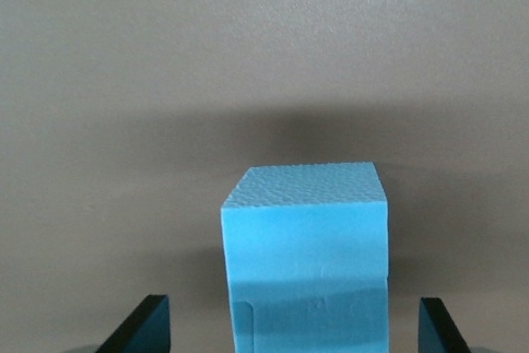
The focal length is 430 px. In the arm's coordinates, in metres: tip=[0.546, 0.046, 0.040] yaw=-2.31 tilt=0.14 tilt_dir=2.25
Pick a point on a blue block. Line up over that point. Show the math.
Blue block: pixel (306, 261)
Spot straight below the gripper: (295, 305)
Offset right in the image ≈ 0.005 m
Offset up in the image ≈ 0.025 m
Image right, in the arm's axes = (cos(yaw), sin(yaw)) = (cos(-2.31), sin(-2.31)) = (-0.674, -0.739)
Image up, in the arm's axes = (-sin(yaw), cos(yaw)) = (0.739, -0.674)
Move = offset right × image right + offset up × image up = 0.005 × (-0.674, -0.739) + 0.025 × (0.739, -0.674) = (0.015, -0.021) m
Target = tip + move = (0.546, 0.046) + (0.015, -0.021) = (0.561, 0.025) m
Length of the move = √(0.015² + (-0.021)²) = 0.026 m
Lined up before moving (within 0.02 m)? 0.026 ≥ 0.02, so no
